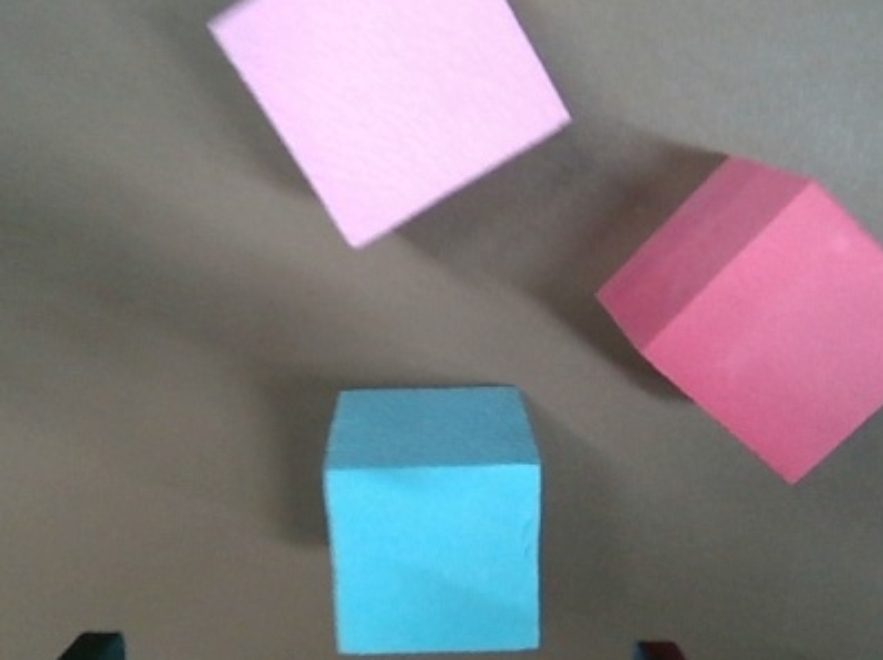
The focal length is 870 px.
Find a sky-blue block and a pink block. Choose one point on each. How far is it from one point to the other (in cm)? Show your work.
Sky-blue block: at (430, 470), depth ≈ 22.9 cm
Pink block: at (390, 65), depth ≈ 19.2 cm
Difference in the image plane ≈ 9.5 cm
Depth difference = 22.9 - 19.2 = 3.7 cm
Total distance = √(difference in the image plane² + depth difference²) = √(9.5² + 3.7²) = 10.2 cm
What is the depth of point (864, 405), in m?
0.225
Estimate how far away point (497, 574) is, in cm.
24.0
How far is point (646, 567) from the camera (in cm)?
31.0
